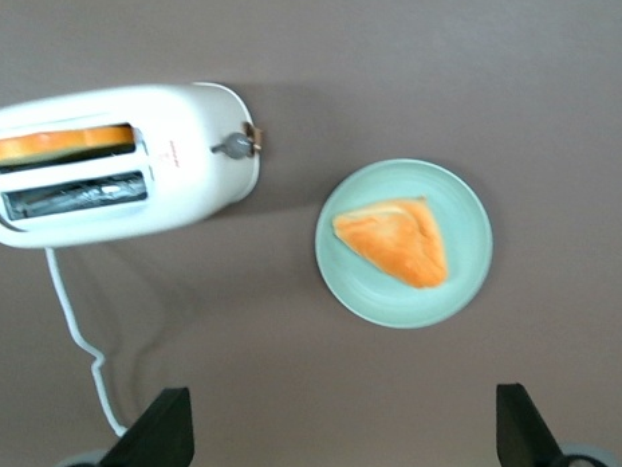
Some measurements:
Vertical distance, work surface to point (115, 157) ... 16 centimetres
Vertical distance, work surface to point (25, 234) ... 16 centimetres
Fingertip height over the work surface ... 45 centimetres
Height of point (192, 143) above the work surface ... 16 centimetres
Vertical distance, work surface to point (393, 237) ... 5 centimetres
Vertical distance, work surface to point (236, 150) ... 14 centimetres
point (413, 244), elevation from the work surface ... 4 centimetres
